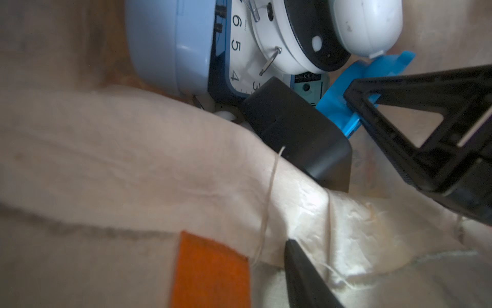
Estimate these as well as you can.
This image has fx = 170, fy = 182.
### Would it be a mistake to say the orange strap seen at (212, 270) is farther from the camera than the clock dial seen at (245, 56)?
Yes.

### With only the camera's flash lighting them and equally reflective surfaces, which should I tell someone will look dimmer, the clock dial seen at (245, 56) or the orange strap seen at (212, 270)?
The clock dial.

